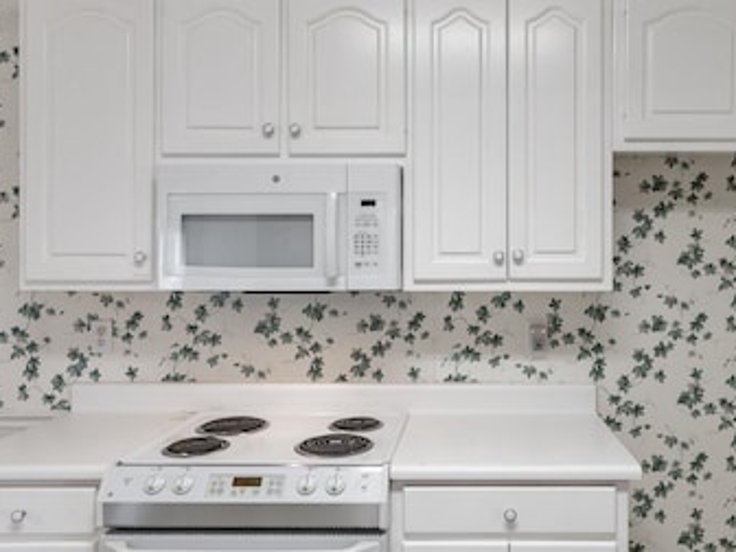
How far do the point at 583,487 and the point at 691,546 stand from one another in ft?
3.23

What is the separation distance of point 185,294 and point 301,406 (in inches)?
22.4

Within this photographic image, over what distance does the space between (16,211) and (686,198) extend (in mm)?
2343

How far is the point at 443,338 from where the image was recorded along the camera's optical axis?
9.20ft

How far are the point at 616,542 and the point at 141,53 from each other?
6.48ft

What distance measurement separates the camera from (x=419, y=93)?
2.45 meters

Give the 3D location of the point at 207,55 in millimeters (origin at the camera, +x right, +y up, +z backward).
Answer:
(-474, 664, -2533)

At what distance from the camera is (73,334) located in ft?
9.79

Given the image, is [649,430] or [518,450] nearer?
[518,450]

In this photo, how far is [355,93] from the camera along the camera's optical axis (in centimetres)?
248

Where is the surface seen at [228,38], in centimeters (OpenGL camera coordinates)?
(-41, 72, -252)

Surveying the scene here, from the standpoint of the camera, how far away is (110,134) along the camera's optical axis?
258 cm

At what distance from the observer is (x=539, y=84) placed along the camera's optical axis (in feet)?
7.88

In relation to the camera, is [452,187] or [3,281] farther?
[3,281]

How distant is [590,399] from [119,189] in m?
1.67

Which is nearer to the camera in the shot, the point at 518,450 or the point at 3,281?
the point at 518,450

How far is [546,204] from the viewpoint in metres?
2.40

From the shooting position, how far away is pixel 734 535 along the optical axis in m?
2.68

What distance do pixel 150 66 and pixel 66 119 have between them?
0.30 meters

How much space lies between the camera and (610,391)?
8.95ft

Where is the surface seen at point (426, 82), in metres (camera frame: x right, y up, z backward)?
(0.18, 0.59, -2.45)
